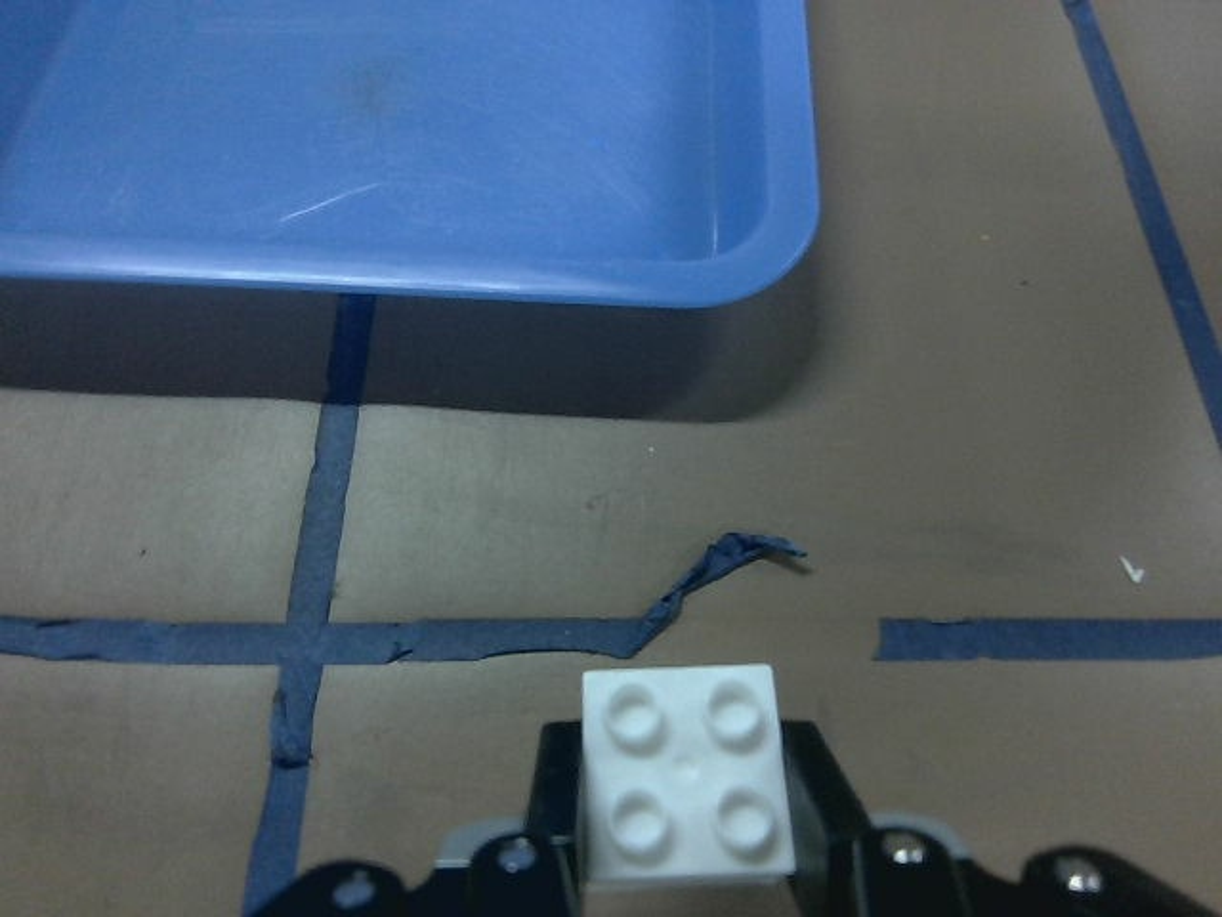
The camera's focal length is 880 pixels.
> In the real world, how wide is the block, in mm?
32 millimetres
